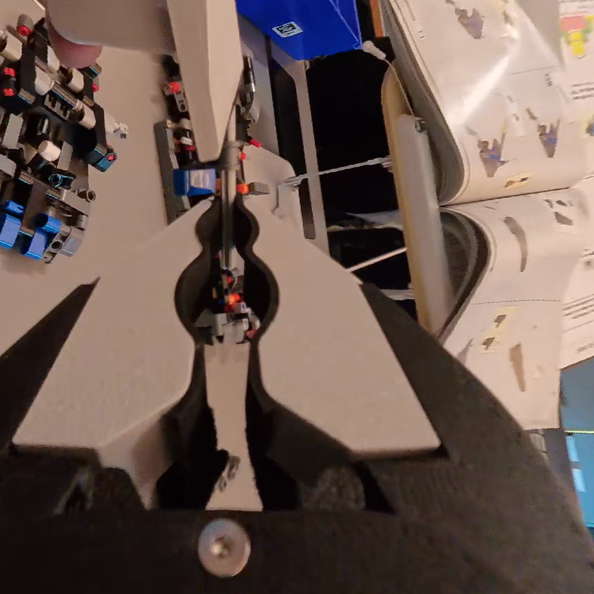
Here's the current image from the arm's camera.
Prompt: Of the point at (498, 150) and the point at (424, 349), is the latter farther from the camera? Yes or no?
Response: No.

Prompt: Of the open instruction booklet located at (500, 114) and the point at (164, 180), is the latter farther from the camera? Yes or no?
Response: No.

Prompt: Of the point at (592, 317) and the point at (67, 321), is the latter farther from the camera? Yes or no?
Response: No.

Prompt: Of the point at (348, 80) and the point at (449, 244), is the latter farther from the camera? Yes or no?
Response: No.

